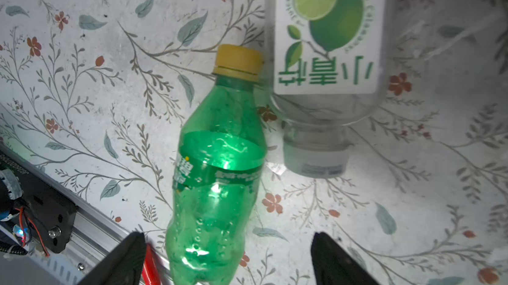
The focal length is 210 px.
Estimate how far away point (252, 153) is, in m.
0.12
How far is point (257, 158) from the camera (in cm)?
12.6
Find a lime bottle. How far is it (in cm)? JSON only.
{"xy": [324, 42], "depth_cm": 10.9}
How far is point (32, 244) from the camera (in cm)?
25.6
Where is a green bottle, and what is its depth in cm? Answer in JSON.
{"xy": [219, 169], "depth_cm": 11.9}
